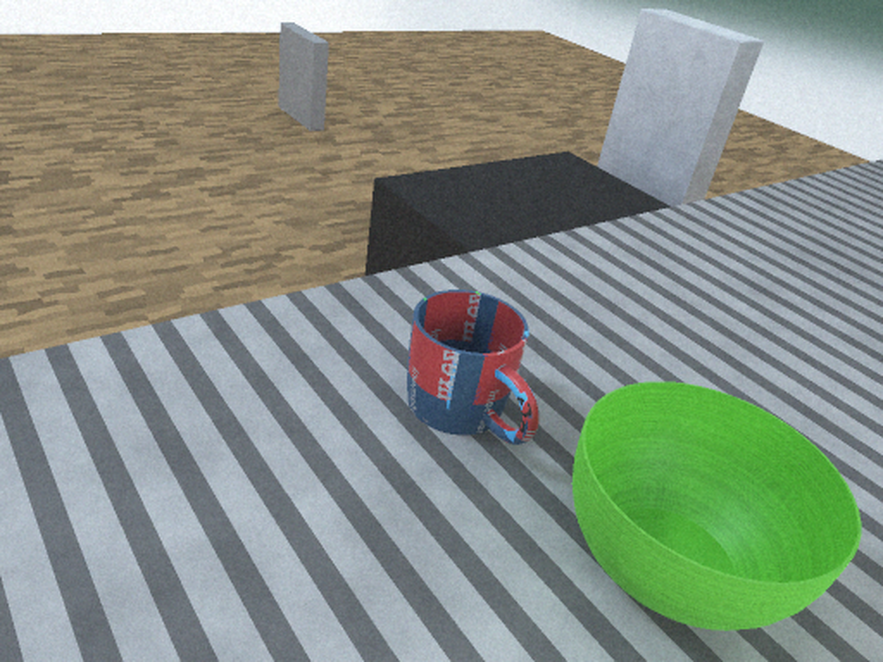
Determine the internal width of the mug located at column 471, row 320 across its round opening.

6.8 centimetres

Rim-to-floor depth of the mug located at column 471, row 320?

6.6 centimetres

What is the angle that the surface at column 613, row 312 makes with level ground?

0 degrees

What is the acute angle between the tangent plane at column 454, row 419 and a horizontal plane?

83 degrees

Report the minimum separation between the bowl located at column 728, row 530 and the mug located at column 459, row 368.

3.0 centimetres

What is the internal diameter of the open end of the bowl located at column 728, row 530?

13.5 centimetres

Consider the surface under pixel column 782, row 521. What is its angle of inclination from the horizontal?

62 degrees

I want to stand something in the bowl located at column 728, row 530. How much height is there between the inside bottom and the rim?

7.2 centimetres

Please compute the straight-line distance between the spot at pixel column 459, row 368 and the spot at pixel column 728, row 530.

18.4 centimetres

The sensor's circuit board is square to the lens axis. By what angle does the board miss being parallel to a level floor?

56 degrees

